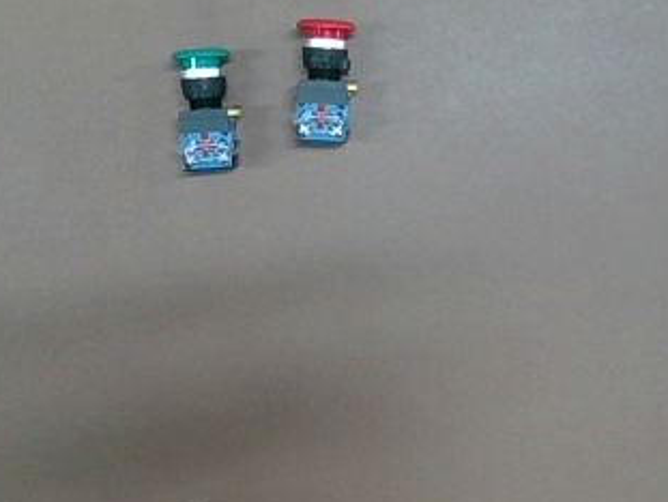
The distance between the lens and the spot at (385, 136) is 563 millimetres.
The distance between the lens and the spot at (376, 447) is 589 millimetres.
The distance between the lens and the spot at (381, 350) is 580 millimetres.
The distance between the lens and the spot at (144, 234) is 581 millimetres.
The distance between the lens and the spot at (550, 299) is 568 millimetres.
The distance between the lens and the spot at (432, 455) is 587 millimetres.
